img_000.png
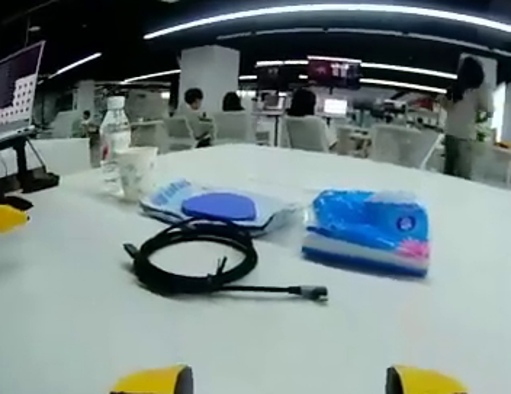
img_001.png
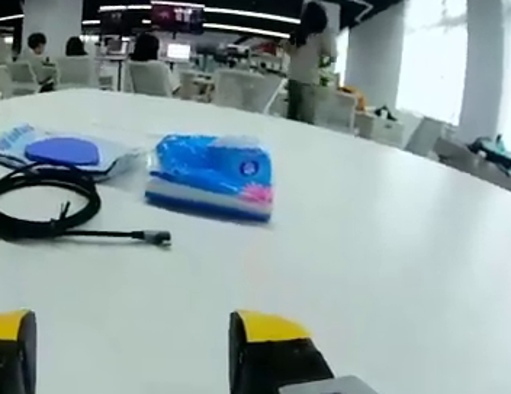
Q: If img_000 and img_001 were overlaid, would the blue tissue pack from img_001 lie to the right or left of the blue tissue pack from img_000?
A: left
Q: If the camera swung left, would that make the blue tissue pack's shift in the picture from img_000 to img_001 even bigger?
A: no
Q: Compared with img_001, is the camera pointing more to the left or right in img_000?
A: left
